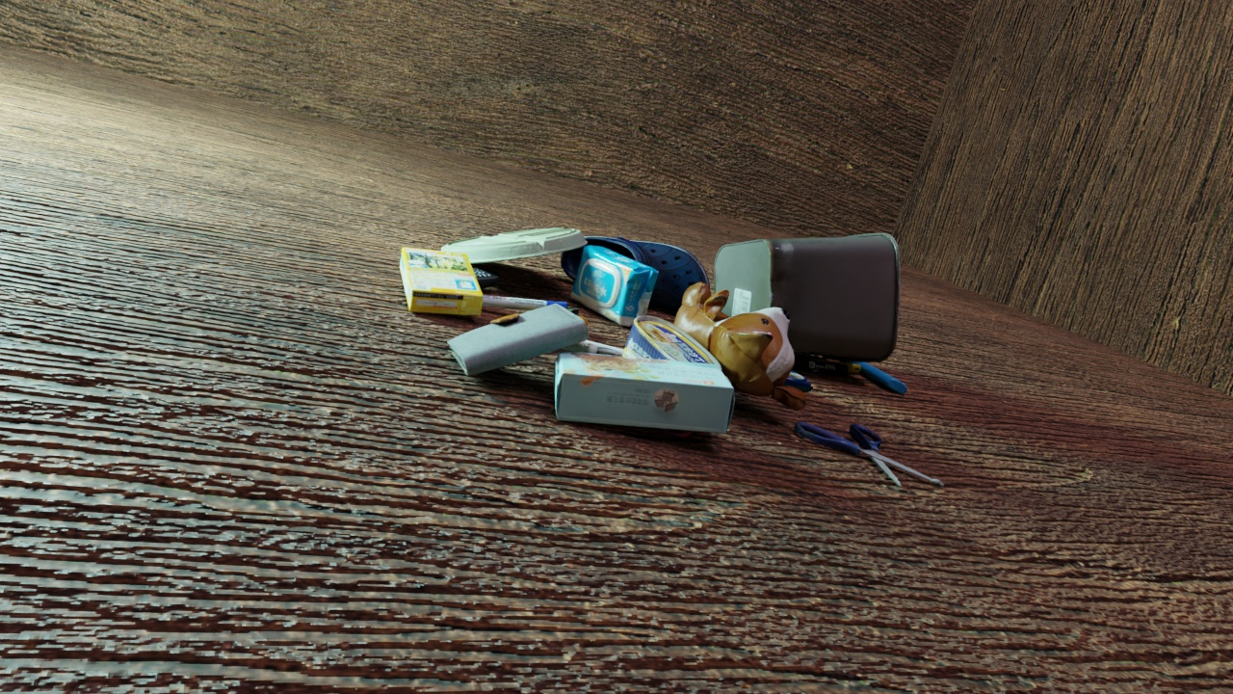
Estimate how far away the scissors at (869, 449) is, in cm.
100.1
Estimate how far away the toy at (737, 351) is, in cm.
106.8
